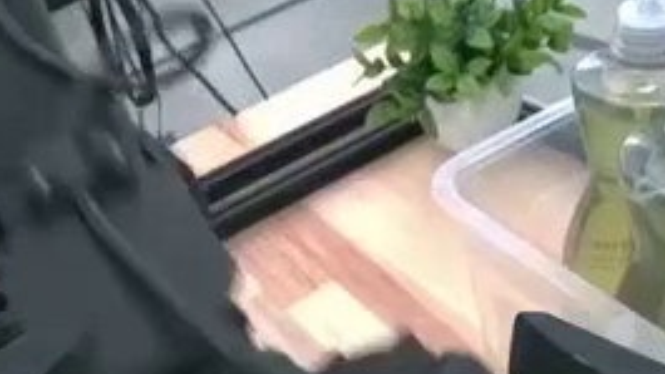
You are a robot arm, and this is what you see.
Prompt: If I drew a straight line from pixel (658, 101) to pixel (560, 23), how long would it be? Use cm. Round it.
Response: Approx. 29 centimetres

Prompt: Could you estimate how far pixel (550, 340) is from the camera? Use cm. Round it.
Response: Approx. 10 centimetres

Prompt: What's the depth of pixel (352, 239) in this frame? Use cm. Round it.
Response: Approx. 65 centimetres

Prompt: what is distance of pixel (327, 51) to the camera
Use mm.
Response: Approx. 2630 millimetres

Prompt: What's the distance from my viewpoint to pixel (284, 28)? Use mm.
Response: Approx. 2847 millimetres

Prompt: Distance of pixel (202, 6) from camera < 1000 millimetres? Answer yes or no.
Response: No

